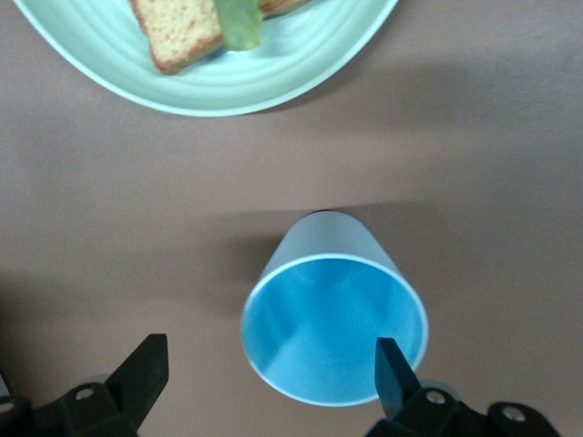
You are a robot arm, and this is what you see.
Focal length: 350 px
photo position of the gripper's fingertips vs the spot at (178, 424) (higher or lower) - Higher
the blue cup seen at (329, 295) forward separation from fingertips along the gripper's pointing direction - 6.5 cm
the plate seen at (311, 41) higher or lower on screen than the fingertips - Higher
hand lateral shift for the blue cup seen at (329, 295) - 3.3 cm to the right
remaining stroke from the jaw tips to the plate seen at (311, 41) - 2.4 cm
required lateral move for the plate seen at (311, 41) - Right
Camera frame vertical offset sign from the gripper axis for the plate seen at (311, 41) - Up
